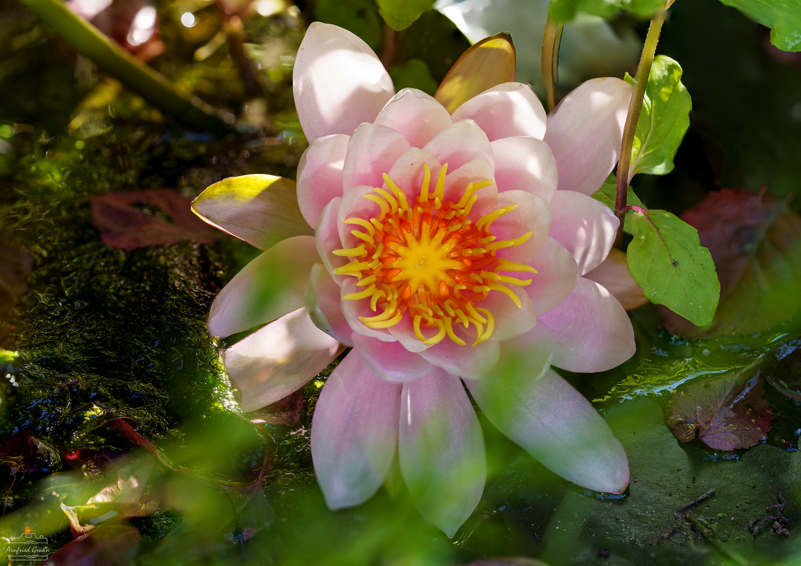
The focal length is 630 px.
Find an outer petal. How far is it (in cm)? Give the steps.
Position in the image: (441, 450)
Endpoints: (432, 371), (453, 536)
Span in pixels = √((453 − 432)² + (536 − 371)²) = 166 px
True span ≈ 3.3 cm
Distance = focal length × true span ÷ span in pixels = 630 × 3.3 ÷ 166 = 12.5 cm
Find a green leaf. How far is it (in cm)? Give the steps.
Position in the image: (661, 119)
Endpoints: (649, 174), (670, 58)
Span in pixels = √((670 − 649)² + (174 − 58)²) = 118 px
True span ≈ 2.5 cm
Distance = focal length × true span ÷ span in pixels = 630 × 2.5 ÷ 118 = 13.3 cm
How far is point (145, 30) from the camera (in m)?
0.204
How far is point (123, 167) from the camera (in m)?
0.187
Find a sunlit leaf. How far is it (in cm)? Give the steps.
Position in the image: (673, 265)
Endpoints: (635, 209), (711, 321)
Span in pixels = √((711 − 635)² + (321 − 209)²) = 135 px
True span ≈ 2.7 cm
Distance = focal length × true span ÷ span in pixels = 630 × 2.7 ÷ 135 = 12.6 cm
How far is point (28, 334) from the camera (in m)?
0.145
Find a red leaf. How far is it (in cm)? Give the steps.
Position in the image: (143, 219)
Endpoints: (92, 213), (218, 232)
Span in pixels = √((218 − 92)² + (232 − 213)²) = 127 px
True span ≈ 3.5 cm
Distance = focal length × true span ÷ span in pixels = 630 × 3.5 ÷ 127 = 17.4 cm
